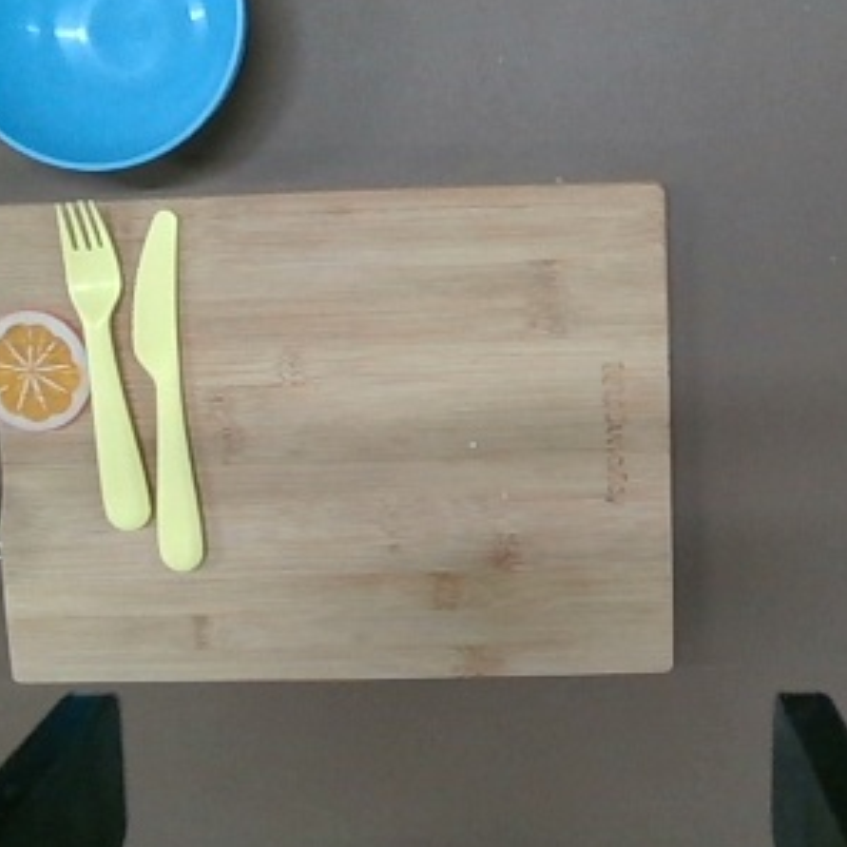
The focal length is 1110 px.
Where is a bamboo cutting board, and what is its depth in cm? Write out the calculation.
Position in the image: (426, 372)
Opposite edges: (2, 440), (669, 428)
Apparent size = √((669 - 2)² + (440 - 428)²) = 667 px
True size ≈ 32.4 cm
Distance = focal length · true size / apparent size = 1110 · 32.4 / 667 = 53.9 cm
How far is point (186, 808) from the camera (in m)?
0.568
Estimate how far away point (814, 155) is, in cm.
52.2
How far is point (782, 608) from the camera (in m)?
0.547
